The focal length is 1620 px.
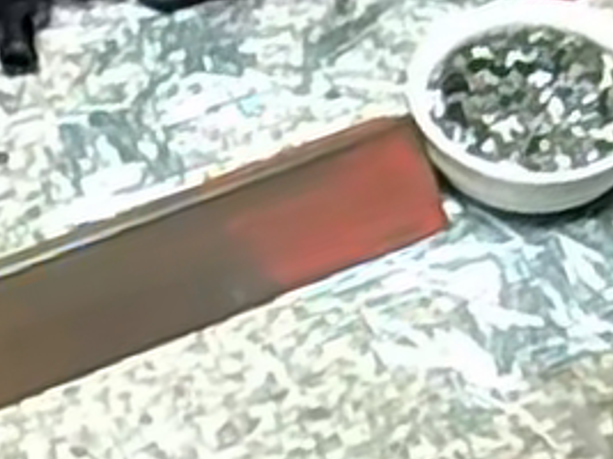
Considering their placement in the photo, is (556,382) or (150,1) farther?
(150,1)

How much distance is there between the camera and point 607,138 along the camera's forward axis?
48.4cm

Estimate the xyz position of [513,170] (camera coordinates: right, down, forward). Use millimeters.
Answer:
(60, -17, 477)

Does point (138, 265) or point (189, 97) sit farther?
point (189, 97)

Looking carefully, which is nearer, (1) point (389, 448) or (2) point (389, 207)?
(1) point (389, 448)

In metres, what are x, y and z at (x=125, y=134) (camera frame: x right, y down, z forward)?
(-0.058, -0.030, 0.517)

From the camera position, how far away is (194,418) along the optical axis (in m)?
0.45

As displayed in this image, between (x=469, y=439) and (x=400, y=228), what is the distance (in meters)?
0.07

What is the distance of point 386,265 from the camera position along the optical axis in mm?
479

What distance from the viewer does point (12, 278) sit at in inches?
17.62

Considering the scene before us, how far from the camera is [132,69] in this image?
0.54 metres

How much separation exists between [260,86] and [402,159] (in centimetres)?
6.7

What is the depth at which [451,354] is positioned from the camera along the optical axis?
1.506ft

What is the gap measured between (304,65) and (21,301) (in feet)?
0.45

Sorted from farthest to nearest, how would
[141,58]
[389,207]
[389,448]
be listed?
[141,58] > [389,207] > [389,448]

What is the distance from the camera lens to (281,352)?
1.511 ft

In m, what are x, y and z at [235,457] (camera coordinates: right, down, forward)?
(-0.019, 0.062, 0.439)

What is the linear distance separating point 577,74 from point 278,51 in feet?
0.33

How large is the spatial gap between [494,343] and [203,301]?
8.4 cm

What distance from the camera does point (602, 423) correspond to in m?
0.44

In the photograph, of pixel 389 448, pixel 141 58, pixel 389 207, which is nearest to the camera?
pixel 389 448

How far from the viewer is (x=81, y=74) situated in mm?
535
